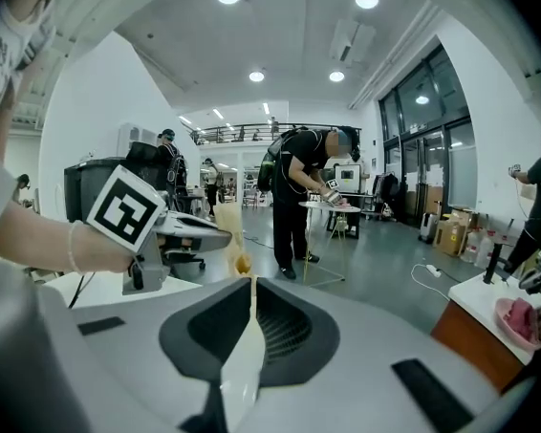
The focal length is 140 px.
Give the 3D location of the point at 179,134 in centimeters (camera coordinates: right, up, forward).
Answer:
(-210.0, 190.4, 266.6)

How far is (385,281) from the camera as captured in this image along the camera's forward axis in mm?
1056

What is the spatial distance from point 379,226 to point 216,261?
3.264m

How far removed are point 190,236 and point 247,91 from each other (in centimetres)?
592.5

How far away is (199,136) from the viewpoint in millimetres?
4921

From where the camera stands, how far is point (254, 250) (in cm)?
166.3

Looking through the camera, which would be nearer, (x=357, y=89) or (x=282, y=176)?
(x=282, y=176)

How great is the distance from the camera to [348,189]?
2064 millimetres

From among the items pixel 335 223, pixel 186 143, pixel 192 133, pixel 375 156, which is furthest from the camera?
pixel 192 133

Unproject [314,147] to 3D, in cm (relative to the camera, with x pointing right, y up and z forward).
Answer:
(34.0, 51.2, 99.8)

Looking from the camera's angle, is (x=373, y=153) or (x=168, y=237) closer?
(x=168, y=237)

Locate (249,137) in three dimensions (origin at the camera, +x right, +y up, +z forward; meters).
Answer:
(-0.754, 3.025, 4.995)

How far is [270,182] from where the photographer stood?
1387 mm

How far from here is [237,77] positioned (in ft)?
11.689

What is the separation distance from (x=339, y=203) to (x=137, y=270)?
1089 mm

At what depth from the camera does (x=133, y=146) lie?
0.756 m

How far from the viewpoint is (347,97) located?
12.700 feet

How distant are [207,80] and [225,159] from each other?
2.962 metres

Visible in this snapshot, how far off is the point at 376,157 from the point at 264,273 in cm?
447.9

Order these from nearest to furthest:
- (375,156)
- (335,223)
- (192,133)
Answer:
(335,223) → (375,156) → (192,133)

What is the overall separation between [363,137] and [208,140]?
5.715m

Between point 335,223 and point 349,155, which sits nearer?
point 349,155

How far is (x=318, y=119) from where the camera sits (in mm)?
4464
